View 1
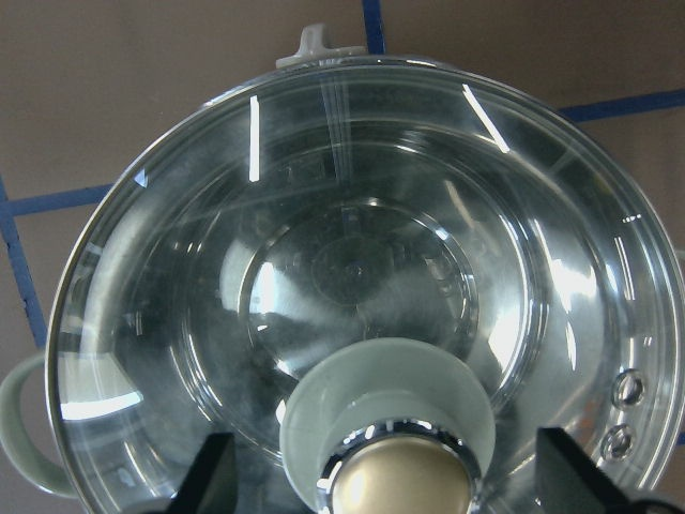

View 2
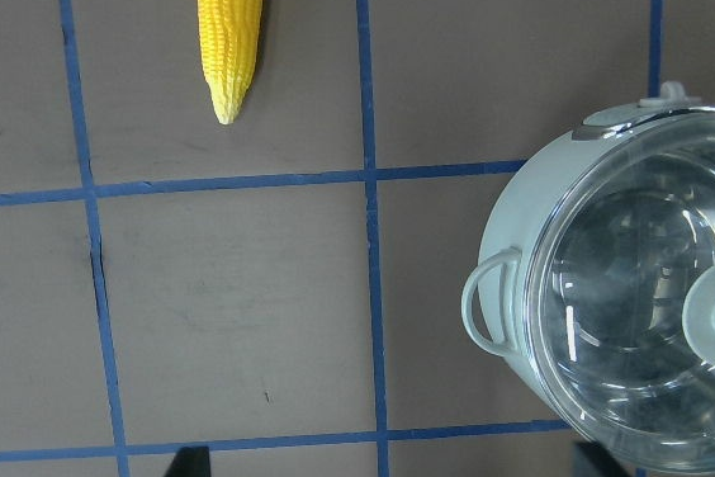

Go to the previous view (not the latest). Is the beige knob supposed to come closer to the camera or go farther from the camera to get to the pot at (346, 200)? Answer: farther
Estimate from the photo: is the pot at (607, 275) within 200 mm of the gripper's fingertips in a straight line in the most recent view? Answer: No.
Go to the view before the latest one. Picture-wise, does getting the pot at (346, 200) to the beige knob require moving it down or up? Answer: down
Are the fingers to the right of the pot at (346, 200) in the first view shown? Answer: Yes.
